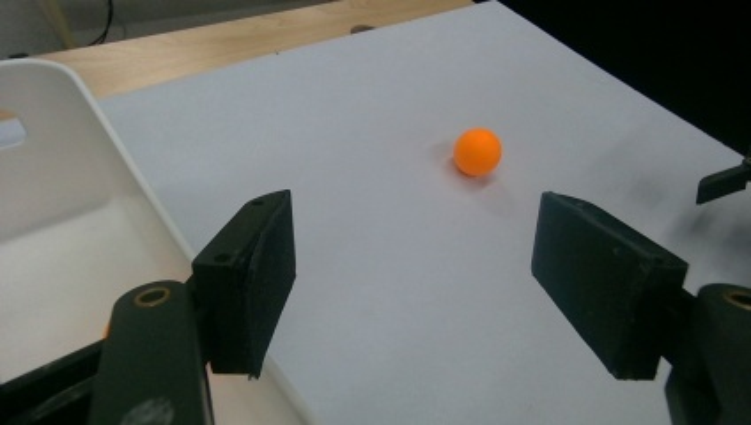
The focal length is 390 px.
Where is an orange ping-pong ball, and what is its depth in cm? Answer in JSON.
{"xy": [479, 147], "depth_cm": 31.7}
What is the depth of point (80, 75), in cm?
34.3
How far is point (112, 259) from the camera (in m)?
0.225
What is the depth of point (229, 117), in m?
0.322
